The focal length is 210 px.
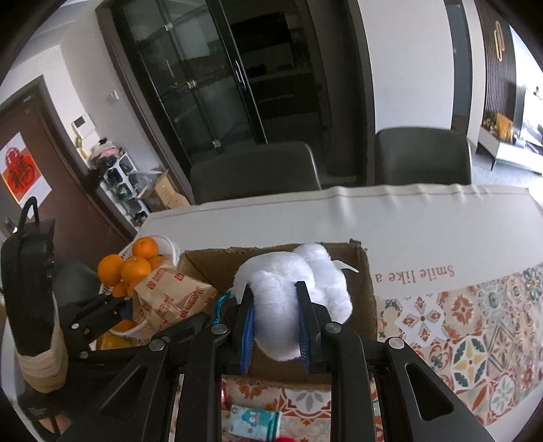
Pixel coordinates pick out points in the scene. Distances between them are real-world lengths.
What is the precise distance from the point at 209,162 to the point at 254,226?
0.780 feet

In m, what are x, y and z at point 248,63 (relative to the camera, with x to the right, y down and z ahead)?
(-0.391, -2.555, 2.348)

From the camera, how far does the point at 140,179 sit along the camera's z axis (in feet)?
4.545

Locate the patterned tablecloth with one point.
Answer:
[474, 326]

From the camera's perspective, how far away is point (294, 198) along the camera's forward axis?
51.7 cm

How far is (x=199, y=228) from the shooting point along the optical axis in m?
0.534

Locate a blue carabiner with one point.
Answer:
[219,306]

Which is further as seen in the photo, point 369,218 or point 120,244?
point 120,244

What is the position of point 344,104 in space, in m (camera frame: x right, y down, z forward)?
(0.472, -0.878, 1.167)

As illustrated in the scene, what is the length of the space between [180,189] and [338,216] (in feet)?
5.123

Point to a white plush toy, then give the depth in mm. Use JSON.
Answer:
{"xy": [288, 289], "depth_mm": 113}

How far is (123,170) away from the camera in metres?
1.319

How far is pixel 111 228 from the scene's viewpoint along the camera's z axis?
5.145ft

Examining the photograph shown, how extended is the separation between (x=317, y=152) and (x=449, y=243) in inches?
70.60

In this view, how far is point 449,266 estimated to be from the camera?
29.1 centimetres

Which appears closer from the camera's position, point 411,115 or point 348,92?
point 411,115

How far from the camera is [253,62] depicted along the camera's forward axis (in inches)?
91.56

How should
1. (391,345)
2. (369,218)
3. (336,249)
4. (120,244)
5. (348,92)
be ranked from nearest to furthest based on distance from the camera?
(391,345) → (336,249) → (369,218) → (348,92) → (120,244)

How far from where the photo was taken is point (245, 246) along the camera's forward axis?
1.491 feet

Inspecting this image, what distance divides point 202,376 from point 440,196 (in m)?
0.575
